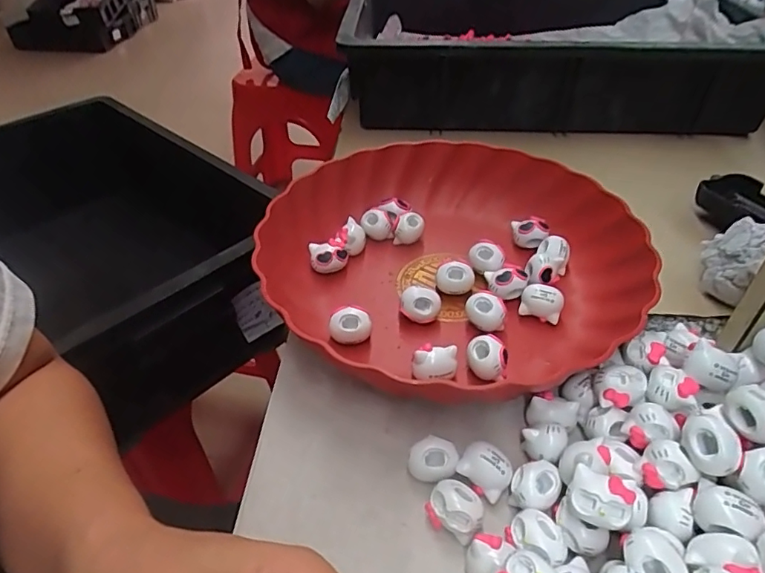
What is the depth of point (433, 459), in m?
0.25
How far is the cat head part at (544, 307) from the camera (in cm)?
33.2
